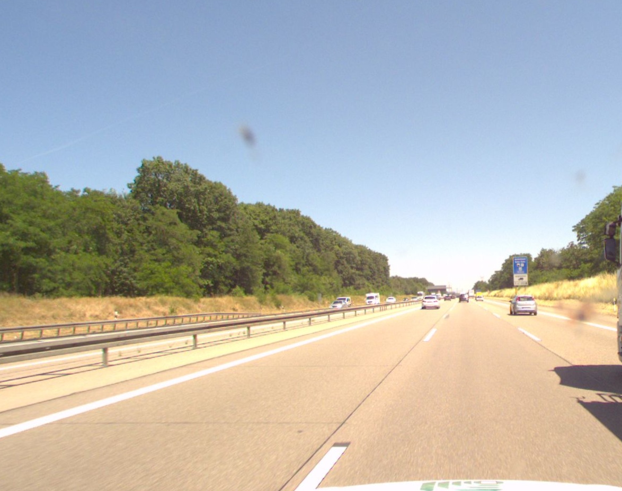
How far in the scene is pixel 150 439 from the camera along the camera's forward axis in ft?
20.0

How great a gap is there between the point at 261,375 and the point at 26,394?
3.65 metres

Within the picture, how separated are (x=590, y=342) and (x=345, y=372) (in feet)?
28.0

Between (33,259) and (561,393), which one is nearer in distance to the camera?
(561,393)

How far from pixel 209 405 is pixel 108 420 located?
3.88ft

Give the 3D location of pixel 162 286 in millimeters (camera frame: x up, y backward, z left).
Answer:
(-4871, -64524, 15481)

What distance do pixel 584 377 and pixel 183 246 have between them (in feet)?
243

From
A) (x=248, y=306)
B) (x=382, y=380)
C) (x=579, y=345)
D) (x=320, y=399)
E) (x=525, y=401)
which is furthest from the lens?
(x=248, y=306)

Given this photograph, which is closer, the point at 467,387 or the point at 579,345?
the point at 467,387

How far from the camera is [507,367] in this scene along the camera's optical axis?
9776 mm

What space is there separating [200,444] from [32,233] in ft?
160

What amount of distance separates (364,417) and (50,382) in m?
7.41

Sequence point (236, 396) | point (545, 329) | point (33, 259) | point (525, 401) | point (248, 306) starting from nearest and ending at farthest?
point (525, 401), point (236, 396), point (545, 329), point (33, 259), point (248, 306)

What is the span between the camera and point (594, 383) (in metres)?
7.52

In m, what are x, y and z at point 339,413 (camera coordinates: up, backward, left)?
(-2.16, -6.71, -0.39)

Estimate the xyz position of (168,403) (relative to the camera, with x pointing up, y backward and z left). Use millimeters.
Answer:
(-2318, -8240, 1950)

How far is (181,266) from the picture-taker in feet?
239

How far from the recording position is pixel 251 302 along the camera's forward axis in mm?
76143

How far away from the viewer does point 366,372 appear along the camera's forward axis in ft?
33.2

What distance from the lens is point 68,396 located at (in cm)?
942

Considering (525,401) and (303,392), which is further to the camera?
(303,392)

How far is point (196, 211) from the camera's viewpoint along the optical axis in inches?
3385

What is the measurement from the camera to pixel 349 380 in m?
9.30
